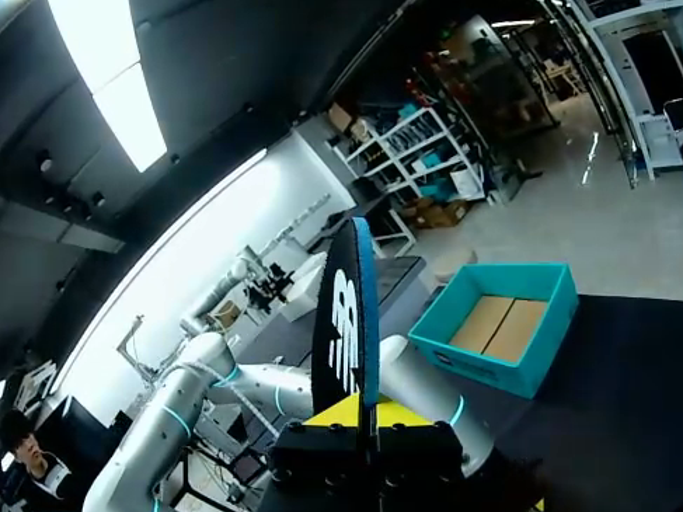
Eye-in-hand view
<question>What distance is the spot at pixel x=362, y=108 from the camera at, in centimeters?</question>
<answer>368.6 cm or so.</answer>
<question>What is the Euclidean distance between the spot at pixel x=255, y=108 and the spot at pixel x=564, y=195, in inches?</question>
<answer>Looks like 187.0 in.</answer>
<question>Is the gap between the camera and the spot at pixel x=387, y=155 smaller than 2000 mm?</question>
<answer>nope</answer>
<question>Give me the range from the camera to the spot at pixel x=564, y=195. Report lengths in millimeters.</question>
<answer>The camera is 2287 mm from the spot at pixel x=564, y=195.</answer>
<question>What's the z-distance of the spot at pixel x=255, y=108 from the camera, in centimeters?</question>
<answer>Looks like 455.1 cm.</answer>
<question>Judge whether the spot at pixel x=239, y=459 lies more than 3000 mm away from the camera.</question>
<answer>nope</answer>
